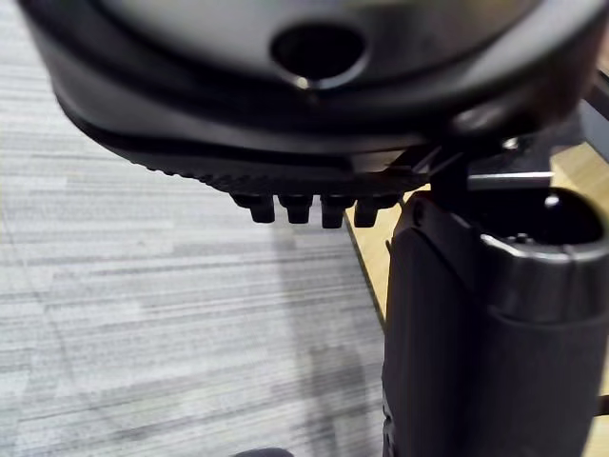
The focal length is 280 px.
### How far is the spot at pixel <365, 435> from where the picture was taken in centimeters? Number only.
53.9

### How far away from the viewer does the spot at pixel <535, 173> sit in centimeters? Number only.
5.2

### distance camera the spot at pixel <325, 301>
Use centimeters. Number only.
64.5

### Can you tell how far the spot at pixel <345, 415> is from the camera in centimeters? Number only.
54.5

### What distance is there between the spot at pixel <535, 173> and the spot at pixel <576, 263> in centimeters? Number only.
2.1

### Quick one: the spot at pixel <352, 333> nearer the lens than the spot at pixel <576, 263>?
No.

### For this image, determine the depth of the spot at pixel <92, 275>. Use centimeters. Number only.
54.5

